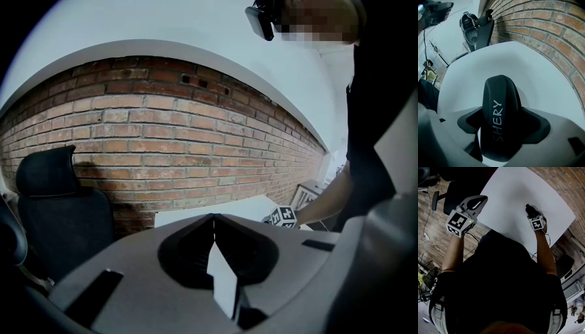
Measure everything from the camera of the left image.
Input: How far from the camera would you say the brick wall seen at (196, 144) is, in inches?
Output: 17.2 inches
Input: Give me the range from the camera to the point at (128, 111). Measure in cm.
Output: 28.9 centimetres
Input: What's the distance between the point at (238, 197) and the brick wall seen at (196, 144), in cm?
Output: 47.8 centimetres
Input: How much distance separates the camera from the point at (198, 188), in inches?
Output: 20.3 inches
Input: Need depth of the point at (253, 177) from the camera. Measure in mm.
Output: 660 millimetres
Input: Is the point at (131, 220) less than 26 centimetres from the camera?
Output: no
